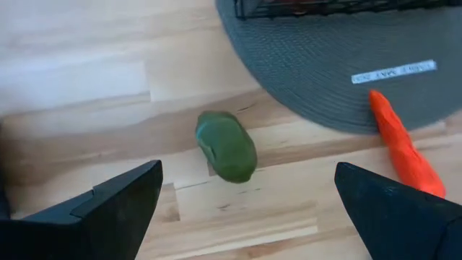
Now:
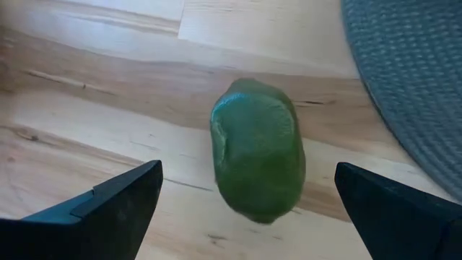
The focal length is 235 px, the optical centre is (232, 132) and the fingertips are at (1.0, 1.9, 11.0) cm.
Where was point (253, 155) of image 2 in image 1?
[227, 150]
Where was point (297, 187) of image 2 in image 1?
[254, 156]
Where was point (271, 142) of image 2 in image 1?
[233, 140]
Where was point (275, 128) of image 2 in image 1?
[231, 132]
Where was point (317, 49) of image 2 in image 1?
[233, 79]
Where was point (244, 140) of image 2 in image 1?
[220, 145]
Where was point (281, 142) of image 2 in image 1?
[237, 138]
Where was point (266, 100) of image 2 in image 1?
[220, 120]
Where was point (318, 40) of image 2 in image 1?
[232, 74]
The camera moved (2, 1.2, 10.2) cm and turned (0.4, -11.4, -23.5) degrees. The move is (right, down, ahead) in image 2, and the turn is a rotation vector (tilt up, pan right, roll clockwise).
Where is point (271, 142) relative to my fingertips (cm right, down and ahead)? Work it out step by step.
Same point in image 1: (233, 140)
Lens distortion: small
With the camera's turn undone = (233, 140) rotated by (-0.4, 11.4, 23.5) degrees = (275, 151)
Parallax in y = 151 - 142 = 9 px, too small to triangulate
Depth by eye ≈ 11.1 cm
Right of the camera = (x - centre x) * depth / focal length = (271 - 232) * 11.1 / 235 = 1.8 cm
Down from the camera = (y - centre y) * depth / focal length = (142 - 132) * 11.1 / 235 = 0.5 cm
Offset = (right, down, depth) - fingertips = (1.8, 0.5, 11.1) - (1.0, 1.9, 11.0) = (0.8, -1.4, 0.1) cm
Between the fingers? maybe
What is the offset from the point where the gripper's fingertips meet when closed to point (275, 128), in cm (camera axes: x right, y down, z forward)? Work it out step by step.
Same point in image 1: (231, 132)
Lens distortion: small
With the camera's turn undone = (231, 132) rotated by (-0.4, 11.4, 23.5) degrees = (277, 143)
Parallax in y = 143 - 128 = 15 px
Pixels from centre = 143 - 132 = 11 px
Depth = (focal length * move down - pixels from centre * move ahead) / parallax = (235 * 1.2 - 11 * 10.2) / 15 = (282 - 112.2) / 15 = 169.8 / 15 = 11.3 cm
Right of the camera = (x - centre x) * depth / focal length = (275 - 232) * 11.3 / 235 = 2.1 cm
Down from the camera = (y - centre y) * depth / focal length = (128 - 132) * 11.3 / 235 = -0.2 cm
Offset = (right, down, depth) - fingertips = (2.1, -0.2, 11.3) - (1.0, 1.9, 11.0) = (1.1, -2.1, 0.3) cm
Between the fingers? no
